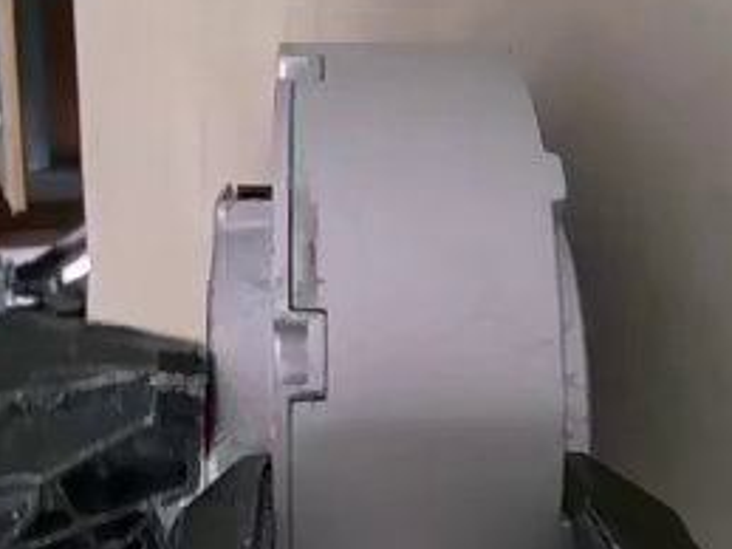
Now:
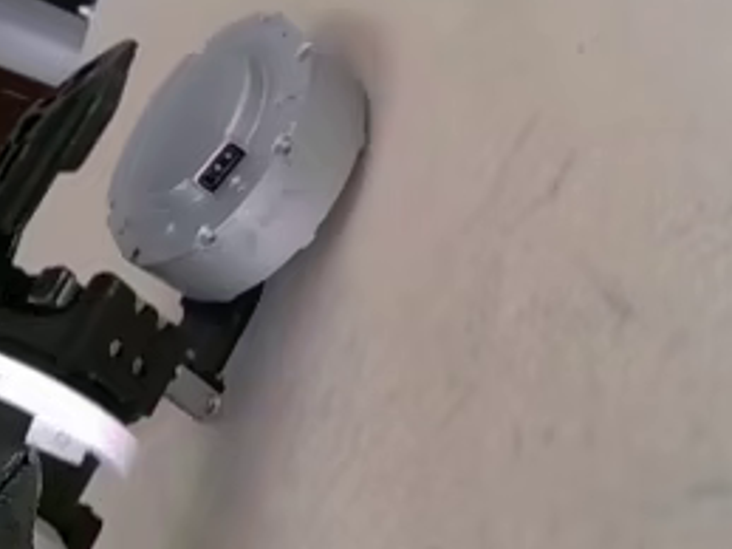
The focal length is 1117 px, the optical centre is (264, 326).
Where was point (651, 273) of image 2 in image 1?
hidden
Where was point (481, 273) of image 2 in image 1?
hidden
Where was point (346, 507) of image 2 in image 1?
hidden
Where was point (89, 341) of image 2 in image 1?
moved
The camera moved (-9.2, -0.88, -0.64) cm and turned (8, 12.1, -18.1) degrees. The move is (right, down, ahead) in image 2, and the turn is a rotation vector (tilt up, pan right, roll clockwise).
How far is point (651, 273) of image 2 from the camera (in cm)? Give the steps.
Same point in image 1: hidden, so can't triangulate
Estimated depth: about 21.5 cm
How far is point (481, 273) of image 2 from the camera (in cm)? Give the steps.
Same point in image 1: hidden, so can't triangulate
Estimated depth: about 26.3 cm
